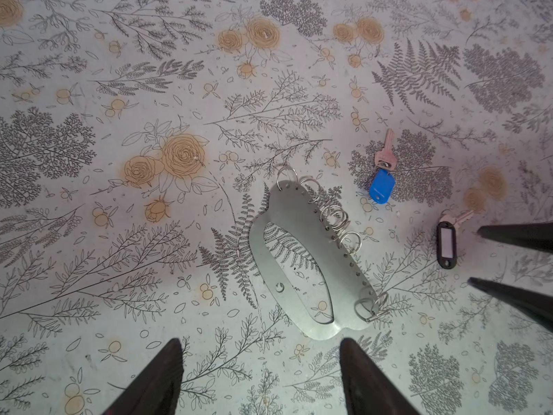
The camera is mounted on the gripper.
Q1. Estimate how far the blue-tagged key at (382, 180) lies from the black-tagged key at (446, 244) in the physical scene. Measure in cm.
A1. 9.8

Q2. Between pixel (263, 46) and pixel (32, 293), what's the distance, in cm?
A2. 31.4

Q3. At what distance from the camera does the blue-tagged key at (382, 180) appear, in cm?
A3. 26.0

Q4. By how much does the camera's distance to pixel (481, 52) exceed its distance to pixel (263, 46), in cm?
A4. 8.7

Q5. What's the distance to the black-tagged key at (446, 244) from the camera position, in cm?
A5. 26.5

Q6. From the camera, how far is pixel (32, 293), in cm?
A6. 16.8

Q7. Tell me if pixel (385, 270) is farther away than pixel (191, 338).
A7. Yes

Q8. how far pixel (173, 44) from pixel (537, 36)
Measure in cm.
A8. 54.9

